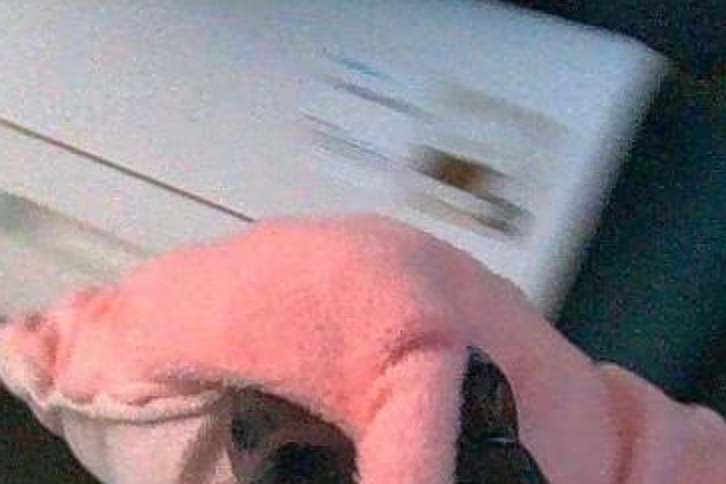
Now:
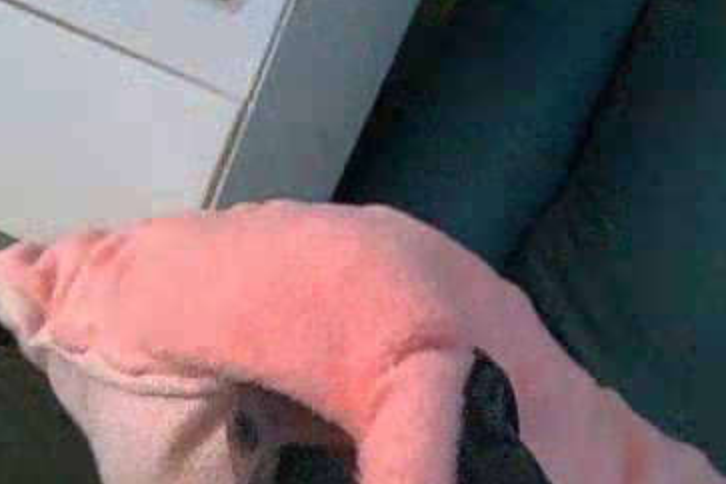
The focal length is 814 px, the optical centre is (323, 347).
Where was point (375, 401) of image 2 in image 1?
moved
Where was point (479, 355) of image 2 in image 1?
on the gripper
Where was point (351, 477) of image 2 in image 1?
on the gripper
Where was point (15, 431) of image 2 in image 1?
out of view
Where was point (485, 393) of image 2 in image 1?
on the gripper
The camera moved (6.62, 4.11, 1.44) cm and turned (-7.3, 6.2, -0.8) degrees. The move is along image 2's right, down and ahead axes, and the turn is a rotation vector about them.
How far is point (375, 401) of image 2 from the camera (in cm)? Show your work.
In image 1: it moved, so can't triangulate
Estimated depth ~ 7.3 cm
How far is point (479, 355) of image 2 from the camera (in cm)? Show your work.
In image 1: it moves with the camera, so can't triangulate
Estimated depth ~ 7.8 cm
